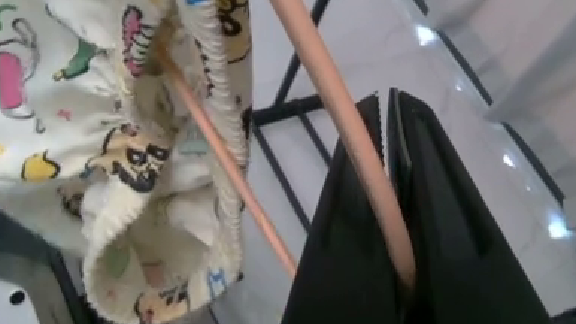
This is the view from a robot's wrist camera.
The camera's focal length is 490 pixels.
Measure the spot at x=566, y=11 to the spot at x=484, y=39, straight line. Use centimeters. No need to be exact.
The distance is about 30 cm.
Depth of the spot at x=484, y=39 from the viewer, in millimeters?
The spot at x=484, y=39 sits about 1530 mm away.
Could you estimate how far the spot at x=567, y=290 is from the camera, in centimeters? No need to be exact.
130 cm or so.
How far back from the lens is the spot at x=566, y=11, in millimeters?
About 1259 mm.
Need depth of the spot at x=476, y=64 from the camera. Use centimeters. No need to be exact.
Its depth is about 156 cm.
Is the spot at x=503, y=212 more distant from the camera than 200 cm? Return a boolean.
False
